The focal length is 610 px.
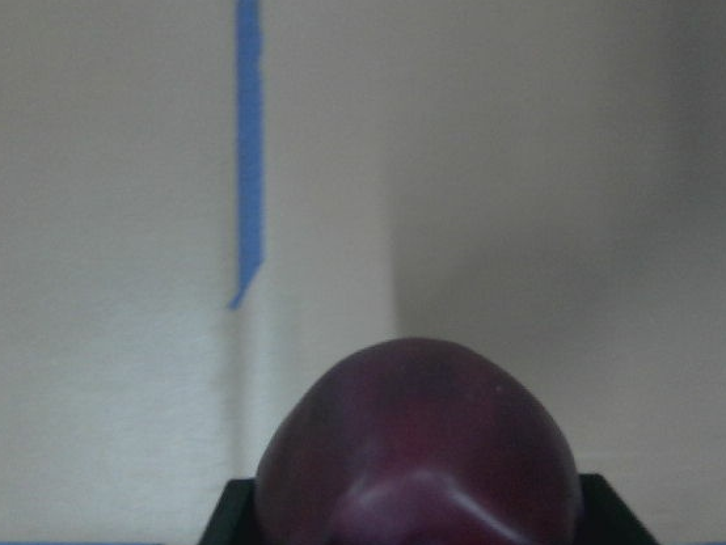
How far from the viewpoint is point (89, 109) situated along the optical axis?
0.749 feet

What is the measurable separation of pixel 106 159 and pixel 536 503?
192 millimetres

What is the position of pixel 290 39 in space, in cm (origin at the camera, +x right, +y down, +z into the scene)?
(-2.6, -8.5, 22.3)

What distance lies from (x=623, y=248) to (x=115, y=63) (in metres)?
0.200

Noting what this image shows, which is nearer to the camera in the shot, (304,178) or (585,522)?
(585,522)

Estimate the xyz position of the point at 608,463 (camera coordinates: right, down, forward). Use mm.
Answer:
(95, 74, 235)

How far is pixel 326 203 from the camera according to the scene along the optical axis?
22.9 cm

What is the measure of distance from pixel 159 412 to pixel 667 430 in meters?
0.198

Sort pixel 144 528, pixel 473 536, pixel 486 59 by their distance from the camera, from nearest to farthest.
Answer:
1. pixel 473 536
2. pixel 486 59
3. pixel 144 528

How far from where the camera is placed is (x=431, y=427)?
0.403ft

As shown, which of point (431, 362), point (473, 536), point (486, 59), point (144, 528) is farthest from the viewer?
point (144, 528)

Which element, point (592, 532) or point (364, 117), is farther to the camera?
point (364, 117)

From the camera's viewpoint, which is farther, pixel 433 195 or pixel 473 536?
pixel 433 195

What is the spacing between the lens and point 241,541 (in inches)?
5.00

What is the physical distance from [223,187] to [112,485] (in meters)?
0.127

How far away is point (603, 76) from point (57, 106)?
0.202 meters

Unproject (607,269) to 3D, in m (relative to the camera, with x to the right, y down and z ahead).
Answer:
(0.091, -0.001, 0.228)

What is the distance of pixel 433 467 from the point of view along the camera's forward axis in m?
0.119

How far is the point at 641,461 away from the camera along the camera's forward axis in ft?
0.770

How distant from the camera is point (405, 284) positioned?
0.231 metres

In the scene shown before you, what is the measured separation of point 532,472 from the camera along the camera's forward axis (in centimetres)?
12.8

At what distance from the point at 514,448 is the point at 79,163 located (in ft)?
0.622

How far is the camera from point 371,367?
0.449ft
